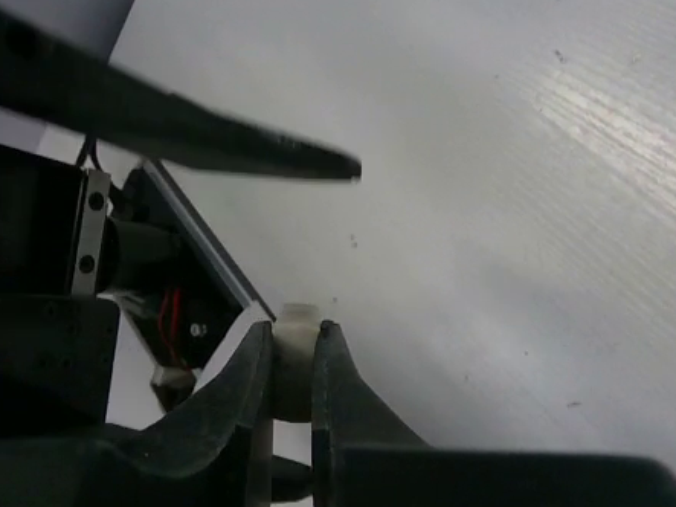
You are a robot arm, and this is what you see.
Pixel <80, 370> has a depth from the camera of 0.179m.
Of pixel <173, 81> and pixel <423, 52>, the more distant from the viewpoint is pixel <173, 81>.
Measured from the camera, pixel <478, 379> is 0.325m away.
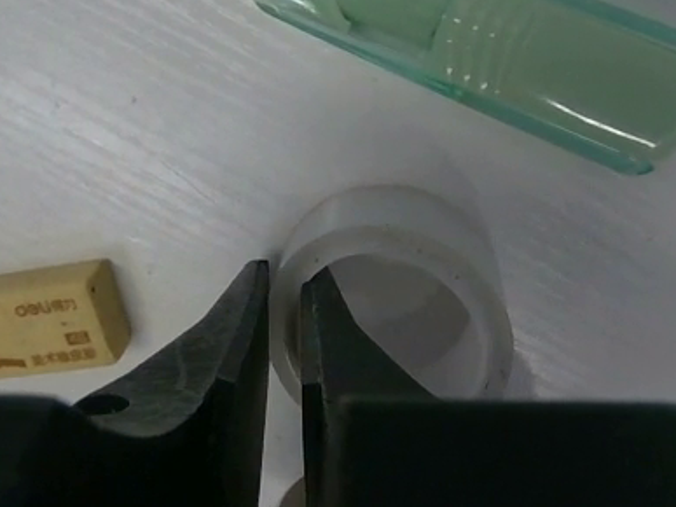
Pixel <615, 308> has a depth from the camera of 0.152m.
Of pixel <290, 156> and pixel <247, 439>, the more distant from the viewpoint is pixel <290, 156>.
Measured from the camera, pixel <332, 81> is 0.134m away.
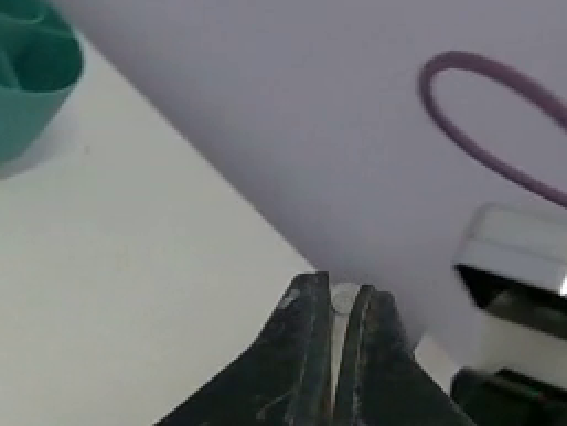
Pixel <435, 279> has a depth from the camera of 0.840m.
Of pixel <448, 168> and pixel <142, 367>, the more distant from the viewpoint is pixel <448, 168>.
Measured from the camera, pixel <177, 124> is 0.899m away.
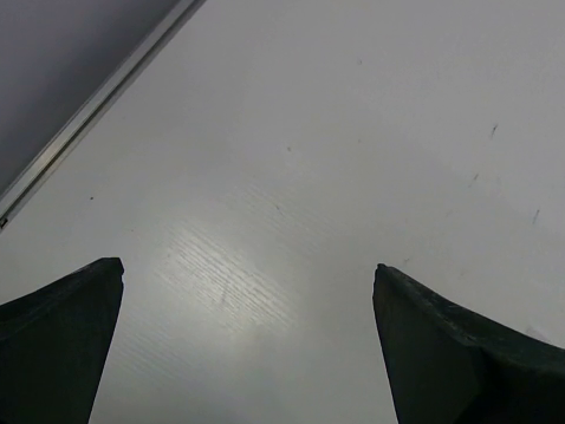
Pixel <309, 366> has a depth from the camera of 0.367m.
Of pixel <521, 187> and pixel <104, 330>, the more distant from the viewpoint is pixel <521, 187>.
Measured from the camera, pixel <310, 284> is 0.385m away.
